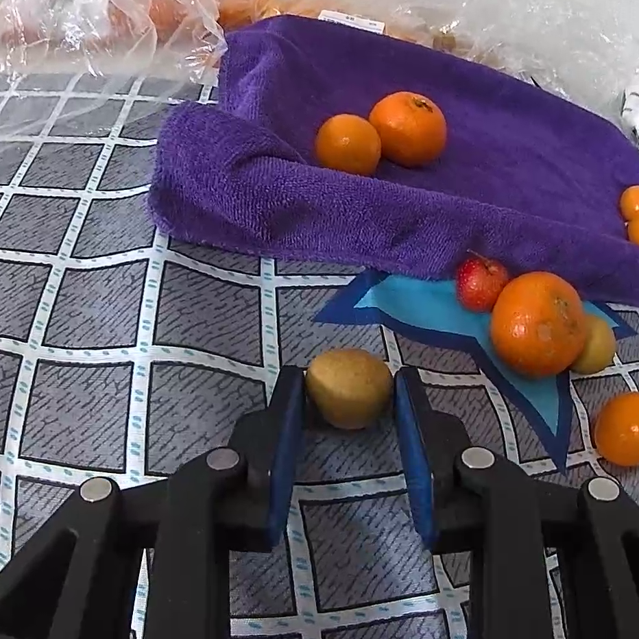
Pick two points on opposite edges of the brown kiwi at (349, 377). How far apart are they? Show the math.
Actual span ≈ 2.4 cm
Edges: (349, 348), (349, 430)
Span in pixels = 430 - 348 = 82 px
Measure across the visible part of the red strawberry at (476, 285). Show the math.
Actual span ≈ 2.3 cm
Edges: (463, 306), (493, 260)
Span in pixels = √((493 - 463)² + (306 - 260)²) = 55 px
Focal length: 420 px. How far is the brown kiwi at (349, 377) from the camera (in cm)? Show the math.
Depth = focal length · actual span / span in pixels = 420 · 2.4 / 82 = 12.3 cm
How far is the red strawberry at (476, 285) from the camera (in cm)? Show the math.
Depth = focal length · actual span / span in pixels = 420 · 2.3 / 55 = 17.6 cm
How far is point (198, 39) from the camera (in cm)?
20.4
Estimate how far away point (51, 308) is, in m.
0.121
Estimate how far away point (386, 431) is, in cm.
12.7
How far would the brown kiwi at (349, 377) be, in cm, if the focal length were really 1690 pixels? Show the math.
Depth = focal length · actual span / span in pixels = 1690 · 2.4 / 82 = 49.5 cm
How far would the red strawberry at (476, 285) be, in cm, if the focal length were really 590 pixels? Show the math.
Depth = focal length · actual span / span in pixels = 590 · 2.3 / 55 = 24.7 cm
